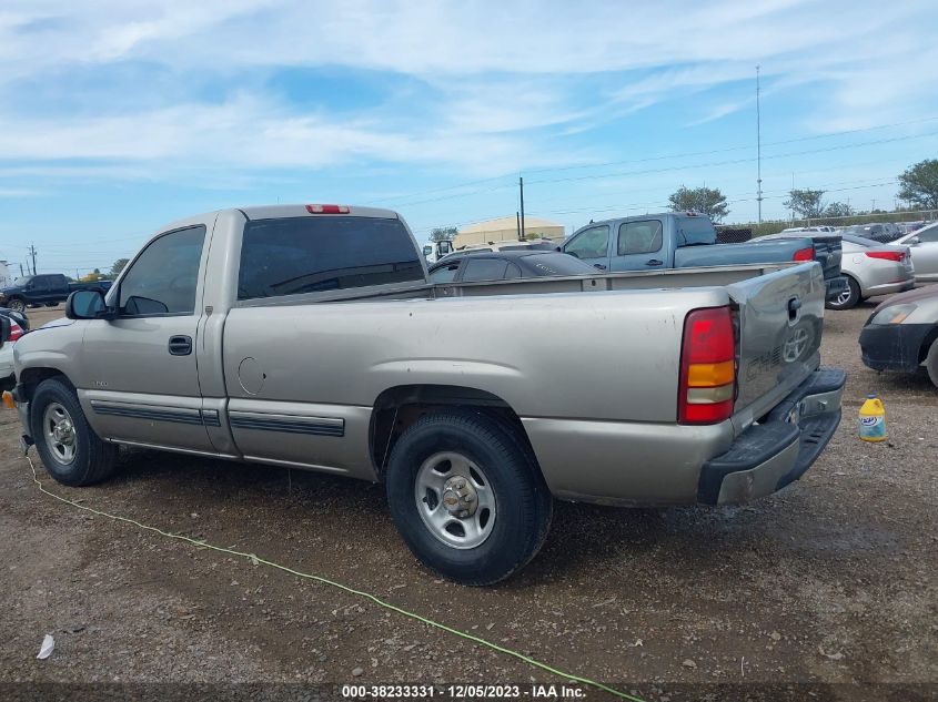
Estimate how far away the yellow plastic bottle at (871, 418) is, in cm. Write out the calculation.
Opposite edges: (869, 394), (874, 442)
Actual span ≈ 34.4 cm
Apparent span = √((874 - 869)² + (442 - 394)²) = 48 px
Focal length ≈ 760 px
Distance from the camera = focal length · actual span / apparent span = 760 · 34.4 / 48 = 544.7 cm
